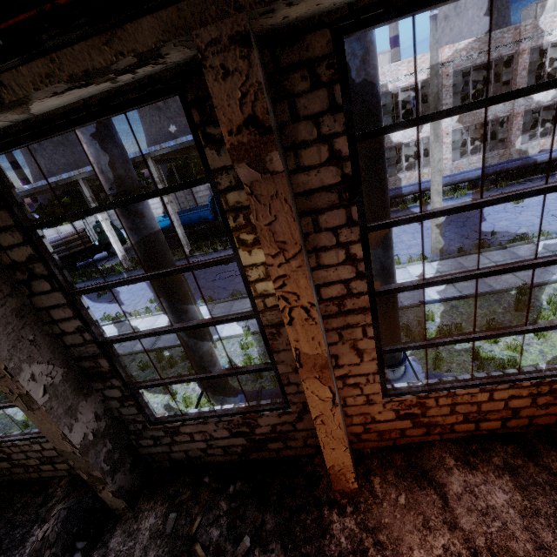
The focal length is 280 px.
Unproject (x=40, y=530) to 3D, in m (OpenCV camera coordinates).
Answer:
(-4.82, 5.11, 5.64)

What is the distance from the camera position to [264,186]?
2602mm

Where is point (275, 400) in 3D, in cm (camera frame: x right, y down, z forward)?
(-6, 235, 535)

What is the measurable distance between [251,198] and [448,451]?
548 cm

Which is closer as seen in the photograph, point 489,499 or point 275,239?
point 275,239

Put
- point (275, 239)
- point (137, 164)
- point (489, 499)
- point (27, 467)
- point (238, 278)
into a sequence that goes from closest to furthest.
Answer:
point (275, 239) → point (489, 499) → point (27, 467) → point (238, 278) → point (137, 164)

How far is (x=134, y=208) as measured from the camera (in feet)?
15.4

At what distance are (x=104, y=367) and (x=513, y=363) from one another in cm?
879

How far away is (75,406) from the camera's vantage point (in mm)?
4766

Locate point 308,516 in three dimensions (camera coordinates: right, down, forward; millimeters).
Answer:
(510, 4043, 4730)

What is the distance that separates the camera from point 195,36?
77.9 inches

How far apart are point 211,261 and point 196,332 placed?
2480 millimetres

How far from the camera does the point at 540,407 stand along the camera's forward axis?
4629mm

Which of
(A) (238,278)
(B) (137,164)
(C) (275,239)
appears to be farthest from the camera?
(B) (137,164)

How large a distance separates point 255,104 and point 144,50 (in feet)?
2.90

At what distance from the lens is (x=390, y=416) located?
4.96 metres

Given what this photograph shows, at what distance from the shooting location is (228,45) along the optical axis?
1.99 meters

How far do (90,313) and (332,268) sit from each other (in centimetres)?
410

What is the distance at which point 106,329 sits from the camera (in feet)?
47.2

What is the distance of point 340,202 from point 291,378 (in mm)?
2983

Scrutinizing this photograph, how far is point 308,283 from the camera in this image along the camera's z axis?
301cm

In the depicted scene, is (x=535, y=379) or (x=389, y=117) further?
(x=389, y=117)
